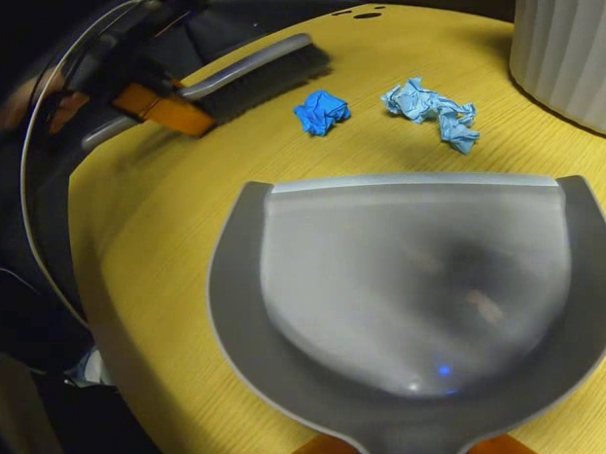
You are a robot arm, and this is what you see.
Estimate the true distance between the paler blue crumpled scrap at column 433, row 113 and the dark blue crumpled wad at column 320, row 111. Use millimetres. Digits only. 86
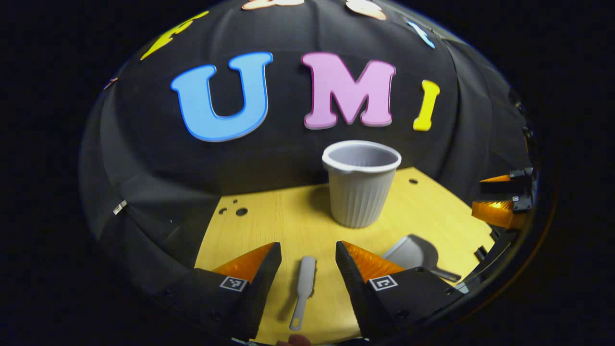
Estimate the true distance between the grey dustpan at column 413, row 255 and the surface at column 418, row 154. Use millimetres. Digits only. 581
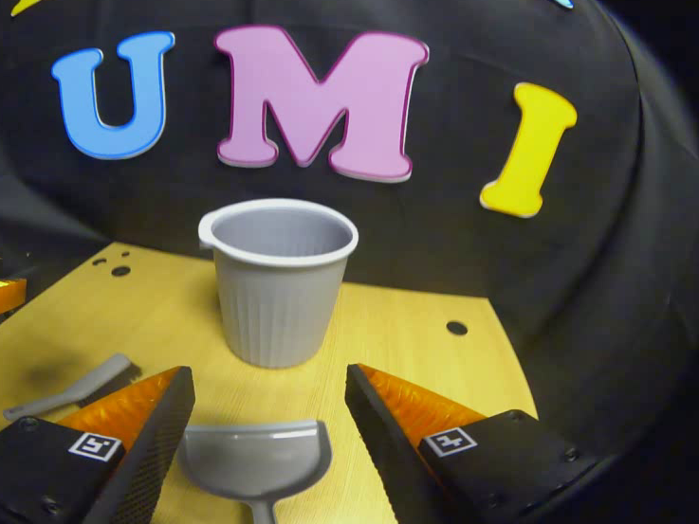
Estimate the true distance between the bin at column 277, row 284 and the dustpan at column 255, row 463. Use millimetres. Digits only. 284
